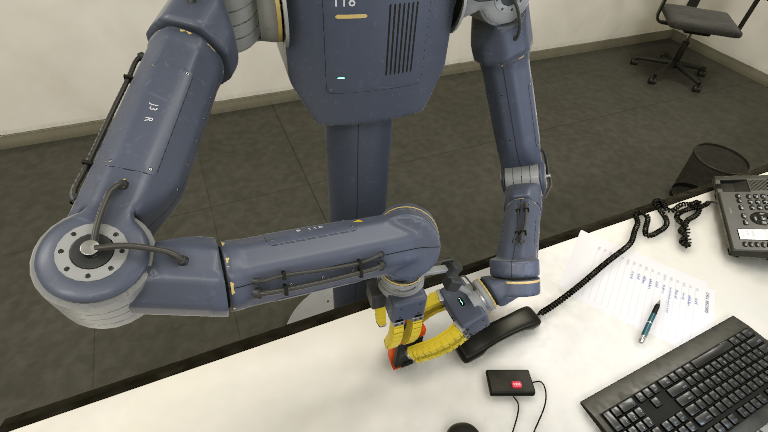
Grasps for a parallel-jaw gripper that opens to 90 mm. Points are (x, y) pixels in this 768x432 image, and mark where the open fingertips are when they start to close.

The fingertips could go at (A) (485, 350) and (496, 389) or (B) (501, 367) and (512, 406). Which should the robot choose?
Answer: B

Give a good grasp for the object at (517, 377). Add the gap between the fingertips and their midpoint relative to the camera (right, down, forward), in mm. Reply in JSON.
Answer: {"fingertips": [[505, 365], [511, 408]], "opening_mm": 81, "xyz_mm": [234, 320, 808]}

